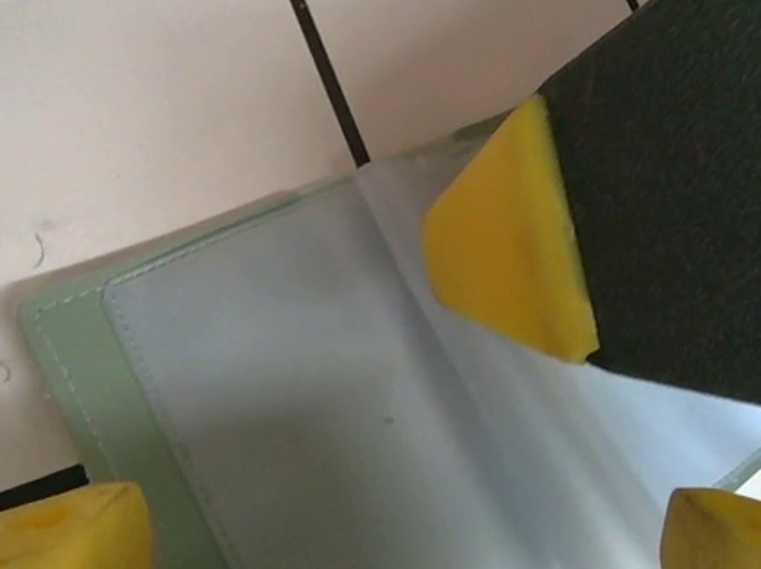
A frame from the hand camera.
On which side, left or right, of the fingers is the holder seen at column 292, row 421?
left
Describe the move, relative to the hand, that would put the fingertips at the white tiles seen at column 95, row 99.
left 6.4 centimeters, up 3.8 centimeters and forward 7.6 centimeters
Along the gripper's pointing direction, how far is the fingertip plane from the holder seen at column 292, row 421?
approx. 4.0 centimeters
